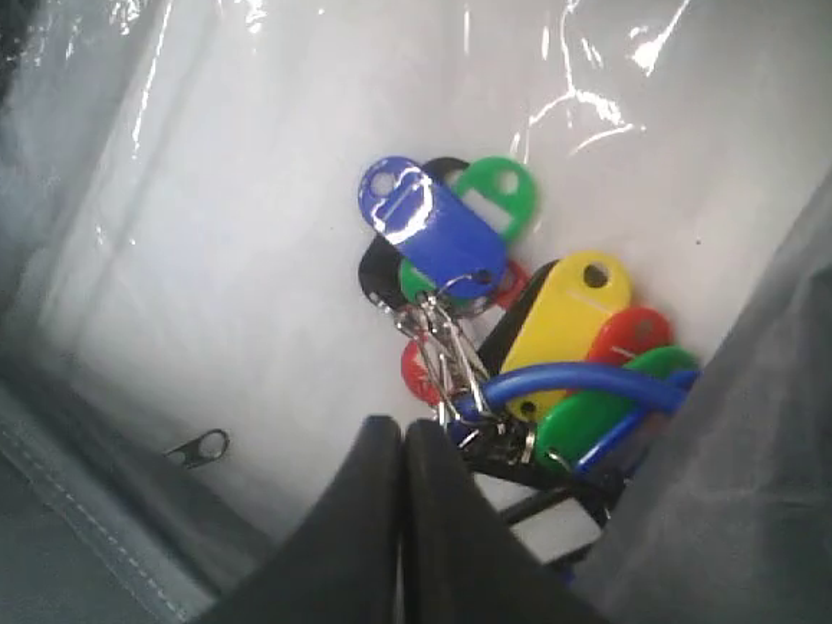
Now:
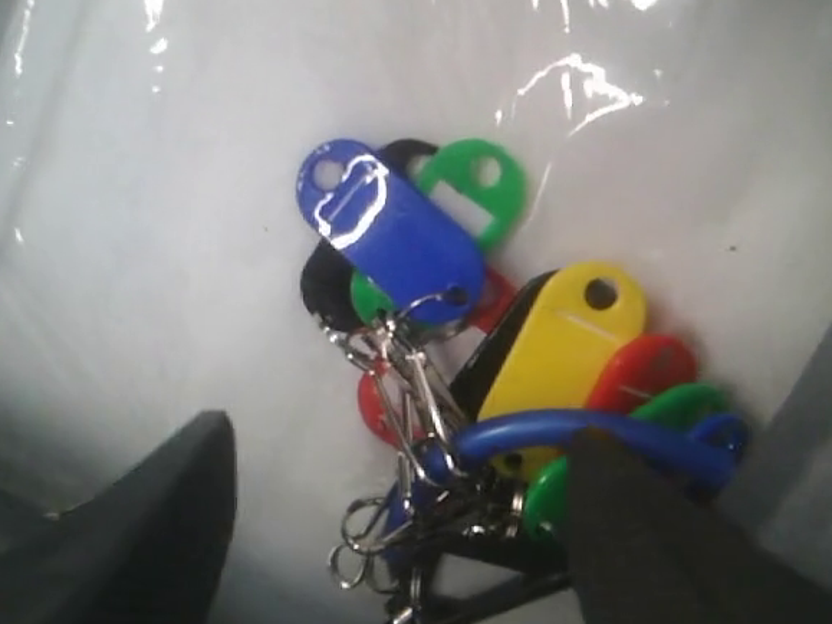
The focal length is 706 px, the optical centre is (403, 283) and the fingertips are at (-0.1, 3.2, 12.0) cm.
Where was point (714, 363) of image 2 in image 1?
[685, 330]
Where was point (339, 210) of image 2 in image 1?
[392, 211]
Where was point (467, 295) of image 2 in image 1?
[491, 277]
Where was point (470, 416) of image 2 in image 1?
[493, 374]
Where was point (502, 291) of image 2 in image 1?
[518, 276]
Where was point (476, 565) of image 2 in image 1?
[500, 483]
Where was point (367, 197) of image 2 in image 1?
[415, 201]
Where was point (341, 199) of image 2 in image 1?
[393, 202]
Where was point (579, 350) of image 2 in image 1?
[579, 318]
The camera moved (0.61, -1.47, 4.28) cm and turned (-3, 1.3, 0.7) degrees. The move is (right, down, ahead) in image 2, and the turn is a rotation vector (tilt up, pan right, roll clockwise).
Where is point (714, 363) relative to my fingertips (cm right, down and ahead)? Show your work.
Same point in image 1: (685, 330)
Lens distortion: small
Corrected for the turn = (685, 330) rotated by (3, -1.3, -0.7) degrees = (666, 289)
Disparity in y = 289 - 363 = -74 px
Pixels from centre = 289 - 283 = 6 px
Depth = (focal length * move down - pixels from centre * move ahead) / disparity = (706 * (-1.47) - 6 * 4.28) / (-74) = (-1037.82 - 25.68) / (-74) = -1063.5 / (-74) = 14.4 cm
Right of the camera = (x - centre x) * depth / focal length = (714 - 403) * 14.4 / 706 = 6.3 cm
Down from the camera = (y - centre y) * depth / focal length = (363 - 283) * 14.4 / 706 = 1.6 cm
Offset = (right, down, depth) - fingertips = (6.3, 1.6, 14.4) - (-0.1, 3.2, 12.0) = (6.4, -1.6, 2.4) cm
Would the fingertips close on that exact spot? no
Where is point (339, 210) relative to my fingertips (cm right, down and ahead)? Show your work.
Same point in image 1: (392, 211)
Lens distortion: small
Corrected for the turn = (392, 211) rotated by (3, -1.3, -0.7) degrees = (375, 174)
Disparity in x = 375 - 339 = 36 px
Pixels from centre = 375 - 403 = -28 px
Depth = (focal length * move right - pixels from centre * move ahead) / disparity = (706 * 0.61 - (-28) * 4.28) / 36 = (430.66 - (-119.84)) / 36 = 550.5 / 36 = 15.3 cm
Right of the camera = (x - centre x) * depth / focal length = (339 - 403) * 15.3 / 706 = -1.4 cm
Down from the camera = (y - centre y) * depth / focal length = (210 - 283) * 15.3 / 706 = -1.6 cm
Offset = (right, down, depth) - fingertips = (-1.4, -1.6, 15.3) - (-0.1, 3.2, 12.0) = (-1.3, -4.8, 3.3) cm
Would the fingertips close on that exact spot? no
